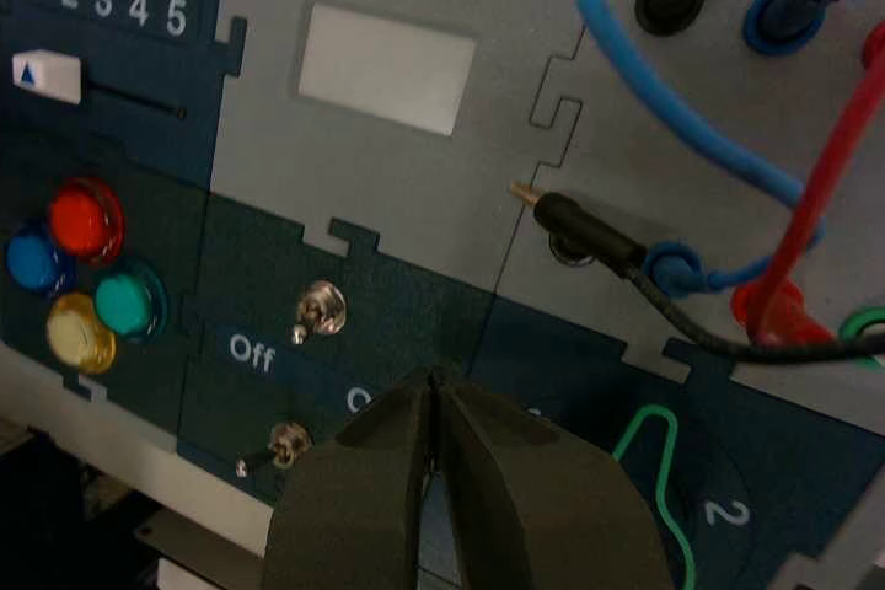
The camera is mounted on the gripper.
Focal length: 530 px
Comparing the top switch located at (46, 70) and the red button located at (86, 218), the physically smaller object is the top switch.
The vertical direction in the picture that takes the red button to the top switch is up.
